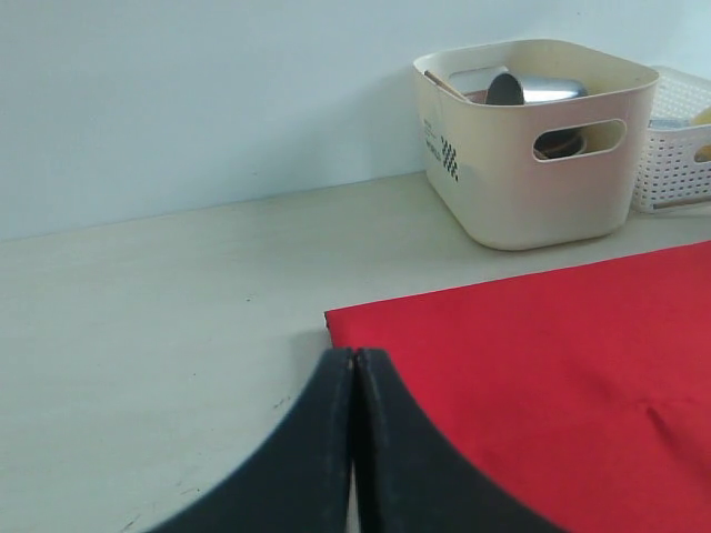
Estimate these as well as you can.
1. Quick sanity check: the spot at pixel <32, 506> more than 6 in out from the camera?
yes
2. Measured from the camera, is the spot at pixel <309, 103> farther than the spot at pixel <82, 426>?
yes
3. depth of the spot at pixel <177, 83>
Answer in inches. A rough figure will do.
24 in
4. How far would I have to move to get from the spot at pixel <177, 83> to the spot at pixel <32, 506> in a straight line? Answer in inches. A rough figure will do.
17 in
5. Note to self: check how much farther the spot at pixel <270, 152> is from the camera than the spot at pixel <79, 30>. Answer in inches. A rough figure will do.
4 in
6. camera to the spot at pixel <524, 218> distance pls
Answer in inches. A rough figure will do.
19 in
